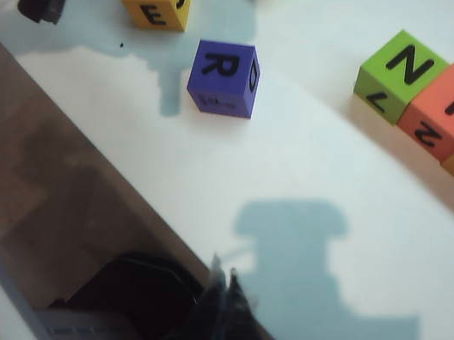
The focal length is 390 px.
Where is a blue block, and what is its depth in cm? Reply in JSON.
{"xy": [222, 86], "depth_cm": 33.3}
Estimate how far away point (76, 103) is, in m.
0.40
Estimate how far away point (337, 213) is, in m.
0.33
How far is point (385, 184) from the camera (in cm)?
33.9
